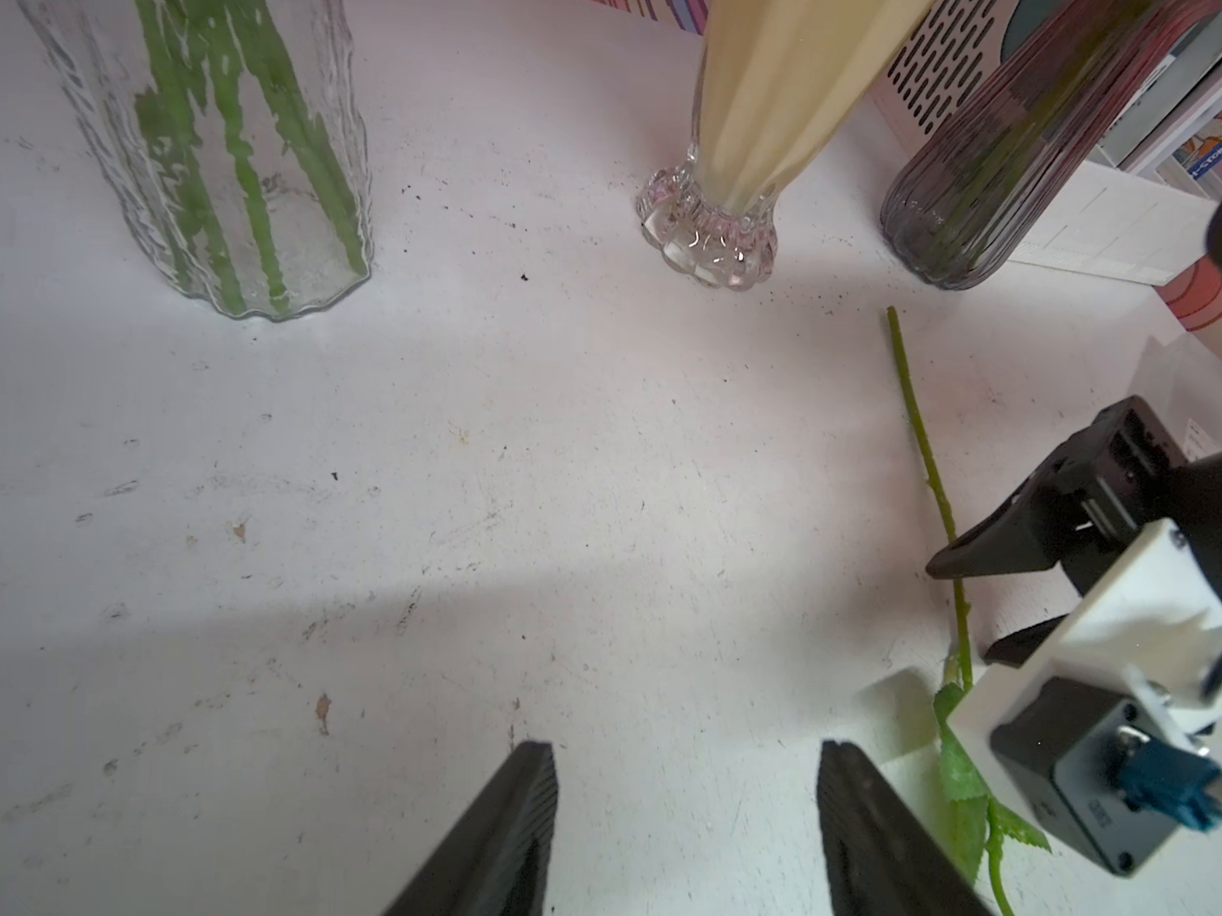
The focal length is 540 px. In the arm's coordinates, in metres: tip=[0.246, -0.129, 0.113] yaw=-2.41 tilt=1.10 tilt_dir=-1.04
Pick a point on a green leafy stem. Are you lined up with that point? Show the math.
Green leafy stem: at (979, 816)
Where the gripper would land, going straight down: (569, 809)
Offset right in the image ≈ 0.154 m
Offset up in the image ≈ 0.000 m
Image right, in the arm's axes = (cos(yaw), sin(yaw)) = (cos(-2.41), sin(-2.41)) = (-0.744, -0.668)
Image up, in the arm's axes = (-sin(yaw), cos(yaw)) = (0.668, -0.744)
Move = offset right × image right + offset up × image up = 0.154 × (-0.744, -0.668) + 0.000 × (0.668, -0.744) = (-0.115, -0.103) m
Target = tip + move = (0.246, -0.129) + (-0.115, -0.103) = (0.131, -0.232) m
Distance to move = √((-0.115)² + (-0.103)²) = 0.154 m
Lined up (within 0.02 m)? 0.154 ≥ 0.02, so no
